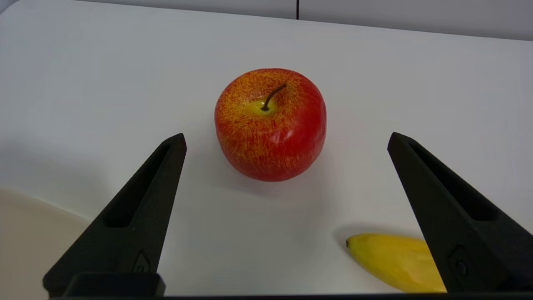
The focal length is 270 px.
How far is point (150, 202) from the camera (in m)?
0.083
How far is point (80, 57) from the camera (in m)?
0.315
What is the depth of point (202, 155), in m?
0.240
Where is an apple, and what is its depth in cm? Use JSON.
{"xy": [270, 124], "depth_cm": 16.8}
